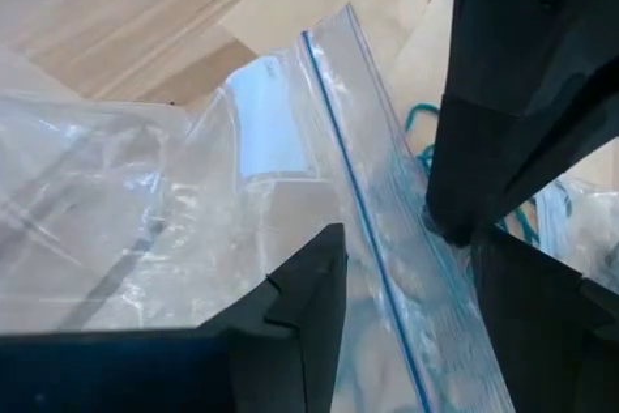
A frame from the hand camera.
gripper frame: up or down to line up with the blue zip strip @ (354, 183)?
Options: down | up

down

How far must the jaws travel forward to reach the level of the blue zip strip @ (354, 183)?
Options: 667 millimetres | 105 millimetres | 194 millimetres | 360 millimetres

105 millimetres

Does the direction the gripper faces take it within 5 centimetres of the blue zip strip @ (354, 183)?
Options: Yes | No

Yes

